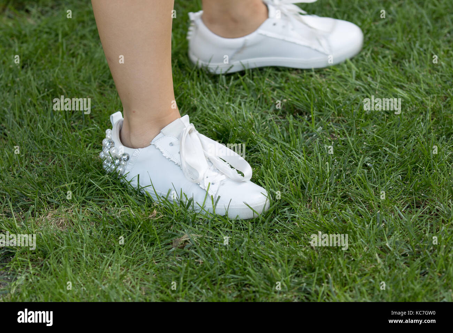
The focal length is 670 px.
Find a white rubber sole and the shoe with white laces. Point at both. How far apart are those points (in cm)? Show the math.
White rubber sole: pixel (274, 62), depth ≈ 112.2 cm
Shoe with white laces: pixel (186, 170), depth ≈ 87.8 cm
Difference across the image ≈ 22.2 cm
Depth difference = 112.2 - 87.8 = 24.4 cm
Straight-line distance = √(difference across the image² + depth difference²) = √(22.2² + 24.4²) = 33.0 cm
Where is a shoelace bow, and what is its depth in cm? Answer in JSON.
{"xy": [211, 153], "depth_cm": 89.6}
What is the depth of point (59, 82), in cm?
110.9
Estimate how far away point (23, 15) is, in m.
1.33
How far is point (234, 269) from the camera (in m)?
0.81
